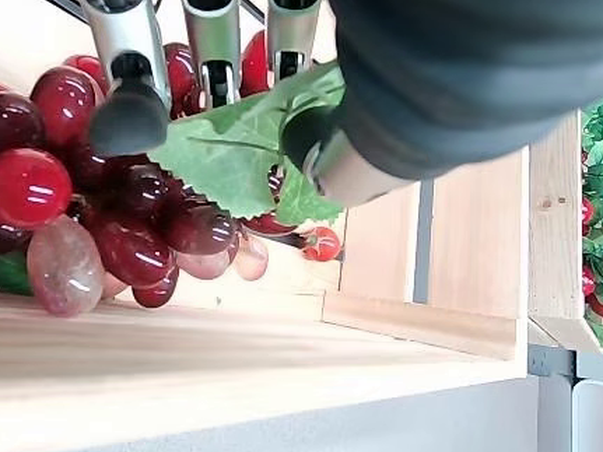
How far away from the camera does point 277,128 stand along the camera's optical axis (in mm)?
123

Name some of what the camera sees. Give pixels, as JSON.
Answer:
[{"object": "wooden crate", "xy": [100, 388]}, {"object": "green leaf", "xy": [241, 158]}]

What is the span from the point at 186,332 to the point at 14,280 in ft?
0.23

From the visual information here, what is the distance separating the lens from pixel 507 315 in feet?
0.95

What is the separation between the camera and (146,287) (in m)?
0.17

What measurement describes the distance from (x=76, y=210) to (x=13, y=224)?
37 millimetres

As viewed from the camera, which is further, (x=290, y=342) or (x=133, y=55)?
(x=290, y=342)

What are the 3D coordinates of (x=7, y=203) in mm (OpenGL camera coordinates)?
(-82, 6, -119)

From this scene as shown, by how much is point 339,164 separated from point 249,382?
54mm

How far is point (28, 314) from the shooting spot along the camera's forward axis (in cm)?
13.5

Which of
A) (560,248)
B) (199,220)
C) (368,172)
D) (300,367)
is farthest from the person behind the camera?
(560,248)

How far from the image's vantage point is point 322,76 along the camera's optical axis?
114 millimetres

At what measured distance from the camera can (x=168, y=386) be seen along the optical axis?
8.8cm

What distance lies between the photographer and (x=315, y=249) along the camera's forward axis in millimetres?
340

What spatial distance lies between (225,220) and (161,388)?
0.08m

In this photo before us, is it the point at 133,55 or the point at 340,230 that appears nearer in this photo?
the point at 133,55

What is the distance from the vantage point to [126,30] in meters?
0.10

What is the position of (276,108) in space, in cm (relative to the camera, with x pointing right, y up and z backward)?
(-0.7, 3.2, -11.9)
